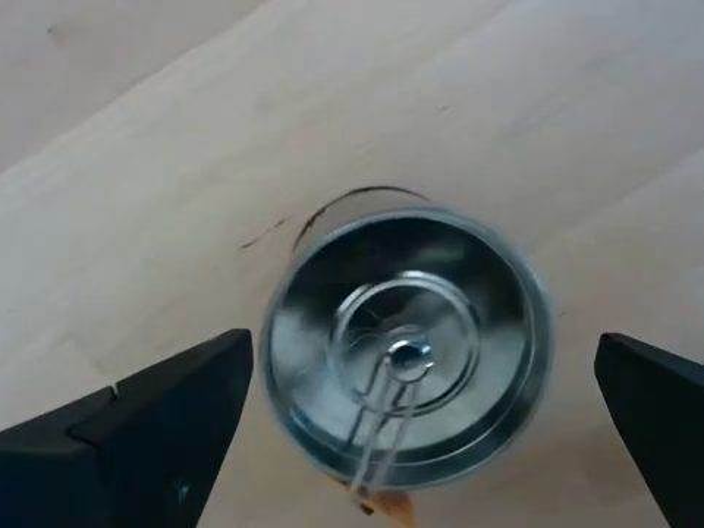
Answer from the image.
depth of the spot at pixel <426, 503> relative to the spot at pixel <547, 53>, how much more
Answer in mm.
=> 41 mm
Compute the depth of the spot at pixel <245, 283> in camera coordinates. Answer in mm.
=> 203 mm
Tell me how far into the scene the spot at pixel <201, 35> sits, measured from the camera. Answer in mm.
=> 183 mm
